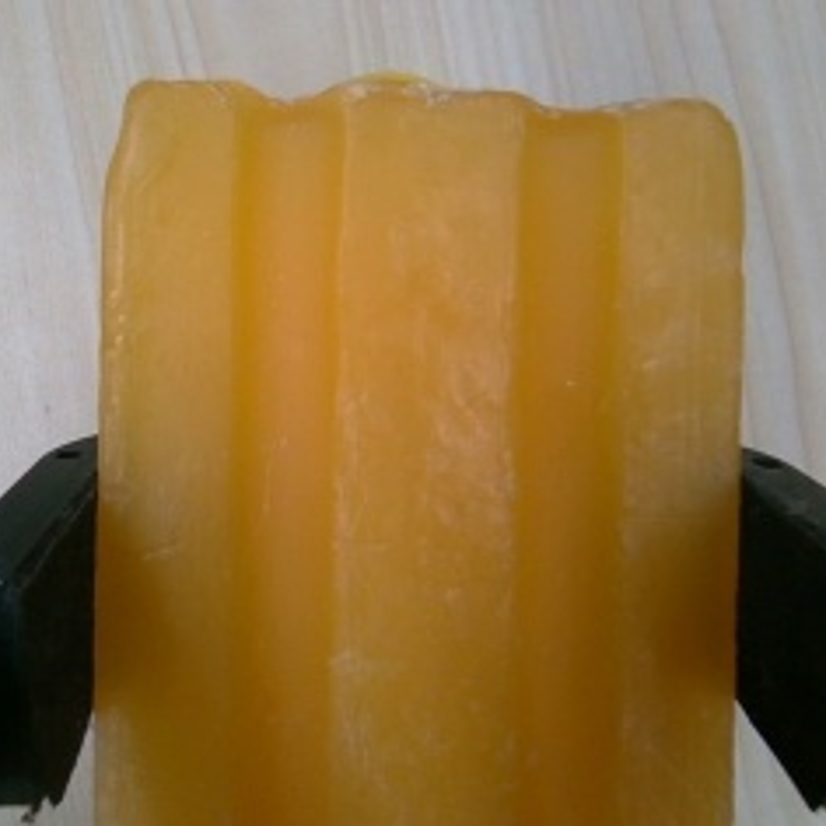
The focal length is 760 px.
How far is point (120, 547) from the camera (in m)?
0.076
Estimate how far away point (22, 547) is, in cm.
6.8
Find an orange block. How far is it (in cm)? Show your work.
Pixel: (425, 271)
Endpoints: (104, 456), (737, 468)
Size in the image = sqrt((737 - 104)^2 + (468 - 456)^2) = 633 px
Real size ≈ 6.4 cm
Distance = focal length * real size / size in the image = 760 * 6.4 / 633 = 7.7 cm
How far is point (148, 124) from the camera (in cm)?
7.6
